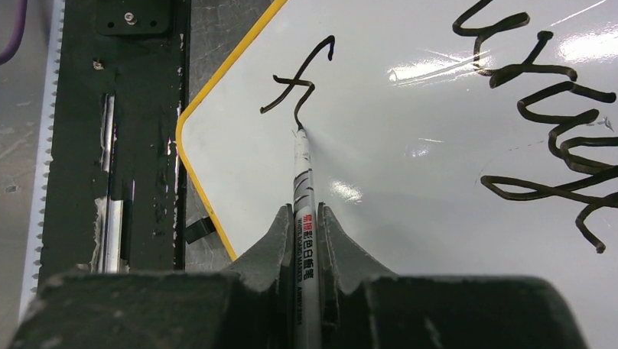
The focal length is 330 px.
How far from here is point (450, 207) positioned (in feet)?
0.497

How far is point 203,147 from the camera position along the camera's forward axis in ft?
0.807

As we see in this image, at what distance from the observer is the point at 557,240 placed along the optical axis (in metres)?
0.130

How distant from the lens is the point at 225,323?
0.101 feet

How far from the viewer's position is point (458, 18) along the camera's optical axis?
134 millimetres

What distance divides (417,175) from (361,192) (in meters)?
0.032

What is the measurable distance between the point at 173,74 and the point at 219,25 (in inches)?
2.58

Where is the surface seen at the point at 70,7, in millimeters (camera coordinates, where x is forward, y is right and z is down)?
(321, -231, -163)

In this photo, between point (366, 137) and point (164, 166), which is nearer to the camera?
point (366, 137)

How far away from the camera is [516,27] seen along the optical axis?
12.4 centimetres

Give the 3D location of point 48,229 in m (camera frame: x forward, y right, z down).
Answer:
(0.284, -0.225, 0.048)

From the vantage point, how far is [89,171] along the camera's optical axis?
29.2 cm

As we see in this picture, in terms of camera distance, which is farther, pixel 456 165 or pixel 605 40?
pixel 456 165

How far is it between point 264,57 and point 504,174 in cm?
14.0

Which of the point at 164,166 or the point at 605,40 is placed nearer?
the point at 605,40

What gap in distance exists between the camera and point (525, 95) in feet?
0.415

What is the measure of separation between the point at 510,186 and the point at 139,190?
0.282 m
